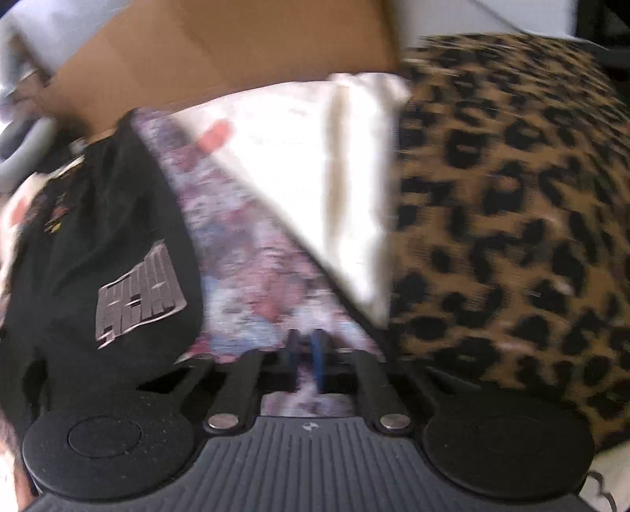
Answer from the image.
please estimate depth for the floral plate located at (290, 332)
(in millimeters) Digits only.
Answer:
not in frame
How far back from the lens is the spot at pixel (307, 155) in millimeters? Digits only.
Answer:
203
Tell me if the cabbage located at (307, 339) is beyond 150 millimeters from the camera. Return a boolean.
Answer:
not in view
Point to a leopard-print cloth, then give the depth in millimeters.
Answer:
(512, 217), 87 millimeters
